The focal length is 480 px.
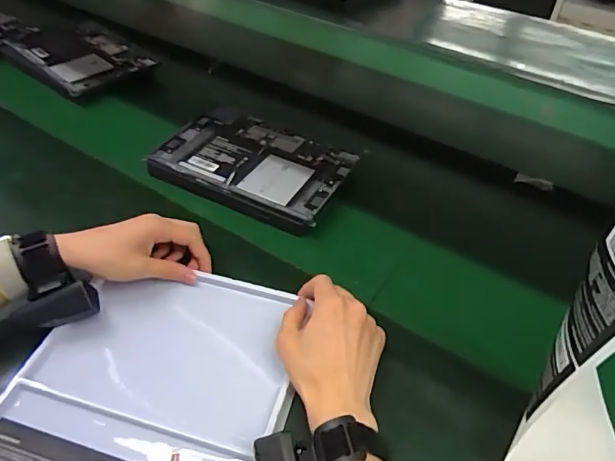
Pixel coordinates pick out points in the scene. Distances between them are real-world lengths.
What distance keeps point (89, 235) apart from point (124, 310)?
8.6 centimetres

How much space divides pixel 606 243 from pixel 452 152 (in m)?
0.49

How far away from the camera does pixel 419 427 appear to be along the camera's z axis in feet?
1.42

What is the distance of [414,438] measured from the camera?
42.8 cm

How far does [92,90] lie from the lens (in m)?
0.80

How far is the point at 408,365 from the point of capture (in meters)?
0.47

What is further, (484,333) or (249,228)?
(249,228)

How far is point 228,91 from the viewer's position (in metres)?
0.88

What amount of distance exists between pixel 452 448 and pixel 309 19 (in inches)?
39.79

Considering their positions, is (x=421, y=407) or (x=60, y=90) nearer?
(x=421, y=407)

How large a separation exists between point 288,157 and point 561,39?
81.5 cm

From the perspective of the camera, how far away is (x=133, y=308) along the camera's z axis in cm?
51.0

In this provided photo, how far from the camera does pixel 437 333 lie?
19.58 inches

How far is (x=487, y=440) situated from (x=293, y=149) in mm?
439

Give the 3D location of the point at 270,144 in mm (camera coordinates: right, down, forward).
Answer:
(-53, -124, 692)

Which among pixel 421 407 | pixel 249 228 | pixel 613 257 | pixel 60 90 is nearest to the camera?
pixel 613 257

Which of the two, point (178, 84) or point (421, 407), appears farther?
point (178, 84)

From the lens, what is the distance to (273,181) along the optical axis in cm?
63.9

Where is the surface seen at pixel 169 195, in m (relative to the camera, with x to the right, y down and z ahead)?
(-0.185, -0.048, 0.653)

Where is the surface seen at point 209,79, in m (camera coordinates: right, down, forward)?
(-0.181, -0.281, 0.895)

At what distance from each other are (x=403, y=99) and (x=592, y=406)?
2.874 feet

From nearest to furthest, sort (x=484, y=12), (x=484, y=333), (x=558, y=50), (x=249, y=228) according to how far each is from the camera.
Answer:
(x=484, y=333) → (x=249, y=228) → (x=558, y=50) → (x=484, y=12)

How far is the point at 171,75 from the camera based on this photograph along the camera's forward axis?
88.3cm
